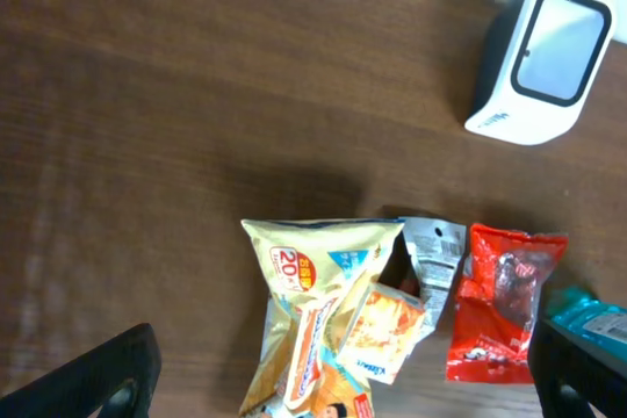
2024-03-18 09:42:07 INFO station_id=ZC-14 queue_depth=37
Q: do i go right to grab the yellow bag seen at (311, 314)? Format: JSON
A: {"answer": false}
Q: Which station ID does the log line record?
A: The log line records station ID ZC-14.
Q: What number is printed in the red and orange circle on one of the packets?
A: 20
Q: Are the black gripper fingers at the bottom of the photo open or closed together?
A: Open
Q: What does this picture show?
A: Several colourful snack-style packets lie on a dark brown wooden surface between two black gripper fingers, with a white device with a black-framed panel at the top right.
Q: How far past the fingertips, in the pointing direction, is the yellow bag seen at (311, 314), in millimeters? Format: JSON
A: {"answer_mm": 143}
